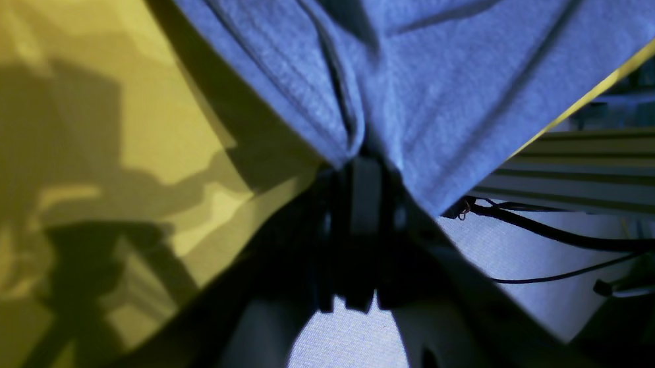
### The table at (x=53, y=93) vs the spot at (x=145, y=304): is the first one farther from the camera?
no

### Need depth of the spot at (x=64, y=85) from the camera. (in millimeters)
~132 millimeters

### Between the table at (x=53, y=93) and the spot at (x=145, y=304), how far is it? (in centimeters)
~8.7 centimeters

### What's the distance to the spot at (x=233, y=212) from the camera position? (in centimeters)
~15.9 centimeters

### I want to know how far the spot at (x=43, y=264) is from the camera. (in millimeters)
~138 millimeters

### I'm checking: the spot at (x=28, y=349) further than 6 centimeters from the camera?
yes

